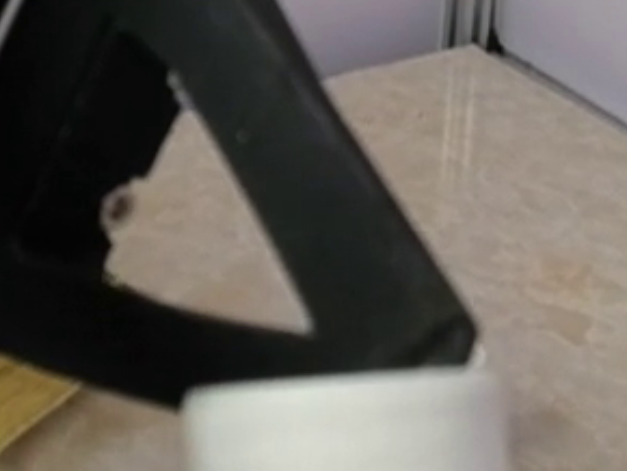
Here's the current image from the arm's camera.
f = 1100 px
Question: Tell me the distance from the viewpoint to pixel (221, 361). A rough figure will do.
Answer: Approx. 11 centimeters.

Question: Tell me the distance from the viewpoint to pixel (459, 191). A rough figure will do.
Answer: Approx. 71 centimeters.

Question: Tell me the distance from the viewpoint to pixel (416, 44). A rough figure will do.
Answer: Approx. 96 centimeters.

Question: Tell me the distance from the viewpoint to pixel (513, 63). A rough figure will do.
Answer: Approx. 95 centimeters.

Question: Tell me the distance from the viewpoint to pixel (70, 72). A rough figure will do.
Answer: Approx. 13 centimeters.

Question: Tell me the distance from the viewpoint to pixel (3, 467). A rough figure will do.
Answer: Approx. 50 centimeters.

